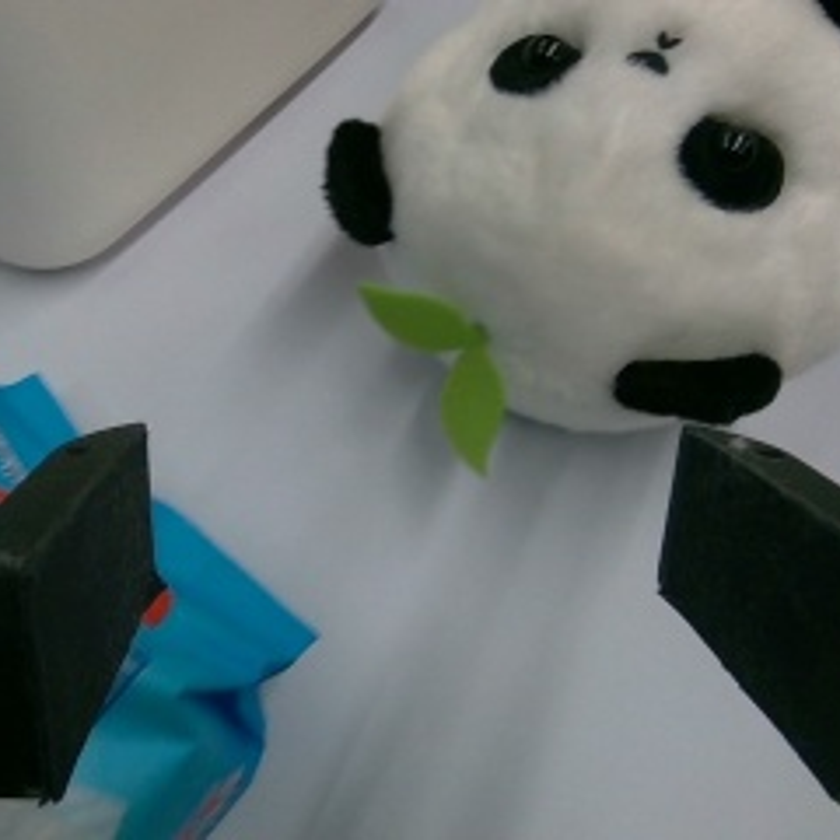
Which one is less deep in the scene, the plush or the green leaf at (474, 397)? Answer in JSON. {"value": "plush"}
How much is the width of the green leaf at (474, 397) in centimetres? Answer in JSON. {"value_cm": 1.7}
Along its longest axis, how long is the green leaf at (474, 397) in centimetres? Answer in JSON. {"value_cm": 3.2}
